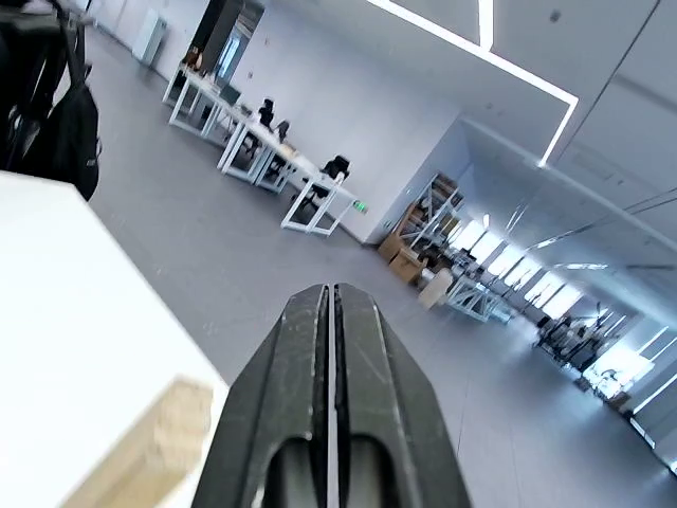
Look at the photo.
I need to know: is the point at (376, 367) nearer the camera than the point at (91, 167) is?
Yes.
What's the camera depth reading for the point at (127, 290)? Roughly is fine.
Approximately 47cm.
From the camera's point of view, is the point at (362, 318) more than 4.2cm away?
Yes.
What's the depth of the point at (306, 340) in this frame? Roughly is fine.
It's roughly 7cm from the lens.
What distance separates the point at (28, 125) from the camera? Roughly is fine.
Roughly 66cm from the viewpoint.
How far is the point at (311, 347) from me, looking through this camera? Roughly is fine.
7cm.
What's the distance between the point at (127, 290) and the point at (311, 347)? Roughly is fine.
roughly 50cm
